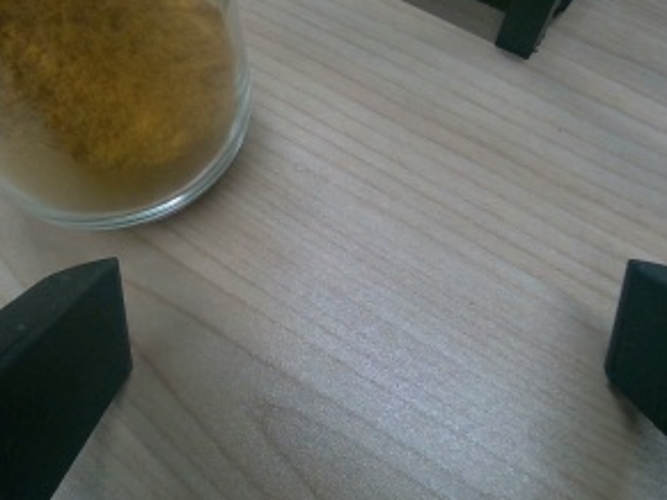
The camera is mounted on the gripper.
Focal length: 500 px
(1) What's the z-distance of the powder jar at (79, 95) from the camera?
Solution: The camera is 9.6 centimetres from the powder jar at (79, 95).
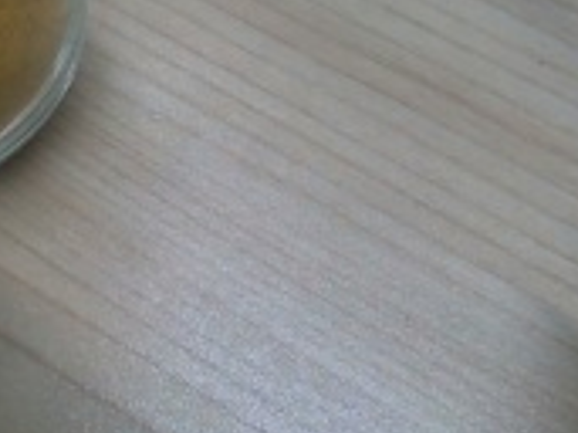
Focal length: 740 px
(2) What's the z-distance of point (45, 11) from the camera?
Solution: The camera is 12.2 centimetres from point (45, 11).
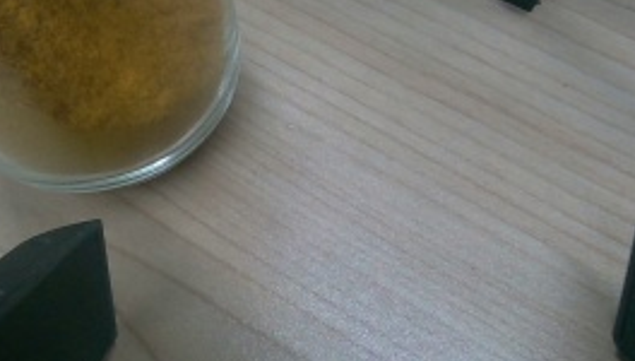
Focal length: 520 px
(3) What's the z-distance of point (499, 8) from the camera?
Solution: The camera is 17.4 centimetres from point (499, 8).
